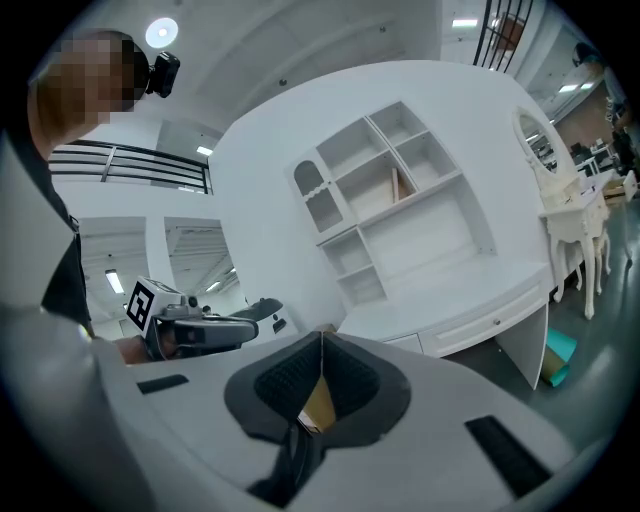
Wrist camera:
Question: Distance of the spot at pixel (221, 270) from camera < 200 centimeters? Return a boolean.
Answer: false

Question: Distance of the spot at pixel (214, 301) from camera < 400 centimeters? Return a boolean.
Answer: false

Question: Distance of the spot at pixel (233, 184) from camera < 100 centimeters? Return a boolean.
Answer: false

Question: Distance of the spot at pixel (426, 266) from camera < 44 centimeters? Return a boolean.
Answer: false

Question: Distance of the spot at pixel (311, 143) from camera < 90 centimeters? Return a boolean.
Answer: false

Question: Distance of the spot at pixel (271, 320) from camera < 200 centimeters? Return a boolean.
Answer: true

